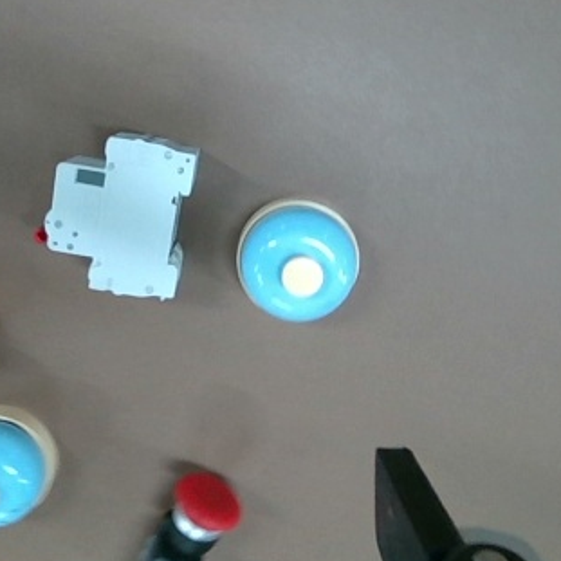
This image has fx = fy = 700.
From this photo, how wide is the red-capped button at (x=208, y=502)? 0.03 metres
